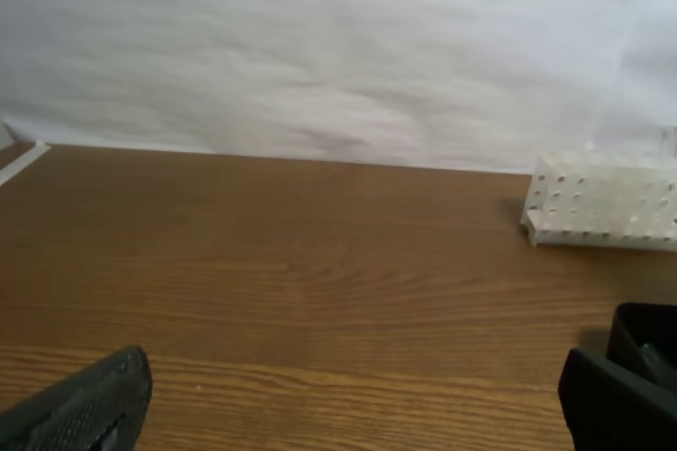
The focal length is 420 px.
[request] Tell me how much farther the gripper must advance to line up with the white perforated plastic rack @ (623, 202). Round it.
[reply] About 0.35 meters.
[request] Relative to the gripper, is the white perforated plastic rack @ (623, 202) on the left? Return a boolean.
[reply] false
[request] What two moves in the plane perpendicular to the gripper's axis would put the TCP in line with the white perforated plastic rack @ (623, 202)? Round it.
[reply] Right: 0.26 meters; down: 0.11 meters.
